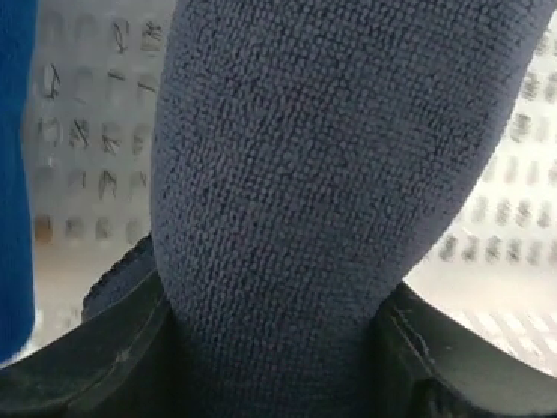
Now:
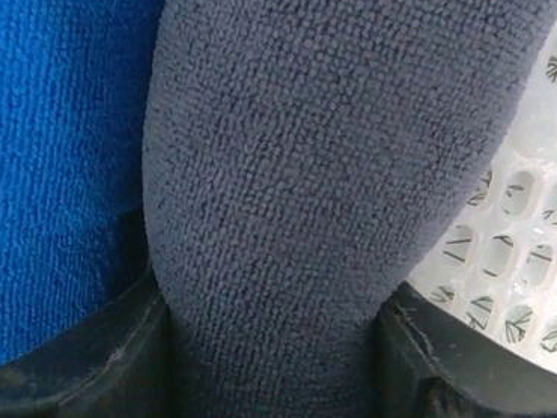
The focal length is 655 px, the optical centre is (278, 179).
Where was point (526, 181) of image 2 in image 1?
hidden
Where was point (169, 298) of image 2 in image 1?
on the gripper
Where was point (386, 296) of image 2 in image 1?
on the gripper
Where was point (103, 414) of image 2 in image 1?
on the gripper
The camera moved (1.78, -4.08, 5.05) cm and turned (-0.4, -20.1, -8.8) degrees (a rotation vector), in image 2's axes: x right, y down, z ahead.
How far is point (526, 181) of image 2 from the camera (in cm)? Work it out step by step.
Match in image 1: hidden, so can't triangulate
Estimated depth: about 14.9 cm
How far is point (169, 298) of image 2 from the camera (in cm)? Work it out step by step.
Match in image 1: it moves with the camera, so can't triangulate
Estimated depth: about 10.6 cm
